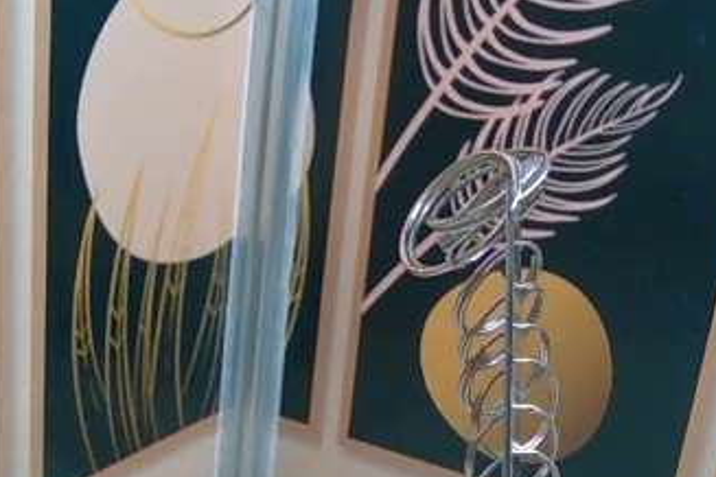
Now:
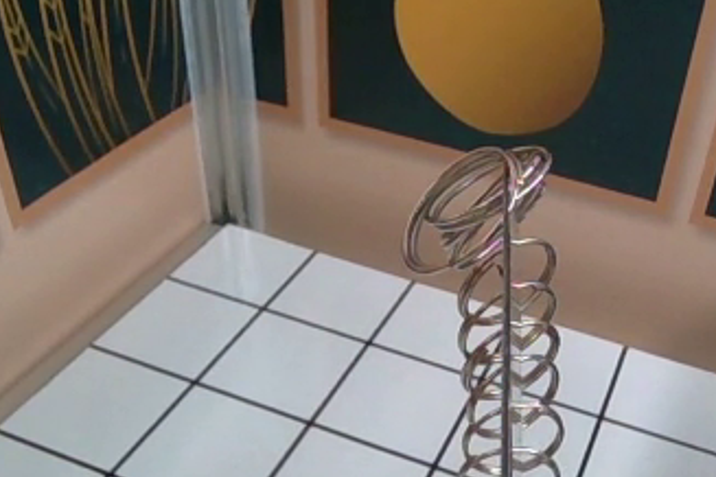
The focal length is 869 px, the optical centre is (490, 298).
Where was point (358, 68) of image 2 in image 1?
[380, 393]
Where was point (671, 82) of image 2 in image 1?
[675, 421]
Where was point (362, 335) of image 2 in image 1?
out of view
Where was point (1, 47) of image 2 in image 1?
[65, 347]
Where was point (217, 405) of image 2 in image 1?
out of view
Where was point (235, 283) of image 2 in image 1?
out of view
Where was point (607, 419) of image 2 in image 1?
out of view
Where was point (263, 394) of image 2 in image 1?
out of view
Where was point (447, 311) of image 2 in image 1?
out of view
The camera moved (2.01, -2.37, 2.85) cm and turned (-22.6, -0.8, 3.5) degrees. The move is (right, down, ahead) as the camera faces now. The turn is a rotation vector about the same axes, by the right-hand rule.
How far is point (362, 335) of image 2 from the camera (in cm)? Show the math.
Same point in image 1: out of view, so can't triangulate
Estimated depth ~ 73.2 cm
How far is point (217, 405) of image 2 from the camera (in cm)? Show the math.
Same point in image 1: out of view, so can't triangulate
Estimated depth ~ 65.3 cm
